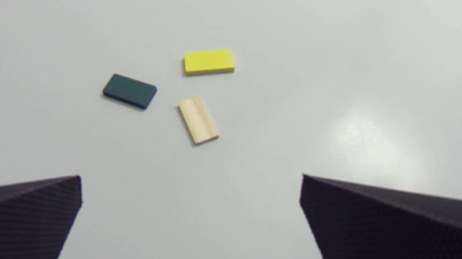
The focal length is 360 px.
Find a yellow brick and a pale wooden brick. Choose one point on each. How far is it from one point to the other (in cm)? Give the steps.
Yellow brick: at (208, 62), depth ≈ 30.6 cm
Pale wooden brick: at (198, 119), depth ≈ 27.4 cm
Offset in the image plane ≈ 4.8 cm
Depth offset = 30.6 − 27.4 = 3.2 cm
Straight-line distance = √(offset in the image plane² + depth offset²) = √(4.8² + 3.2²) = 5.8 cm
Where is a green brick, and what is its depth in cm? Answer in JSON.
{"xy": [131, 92], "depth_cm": 29.3}
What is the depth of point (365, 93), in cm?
28.1
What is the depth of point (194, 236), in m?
0.22
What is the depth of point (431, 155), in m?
0.24
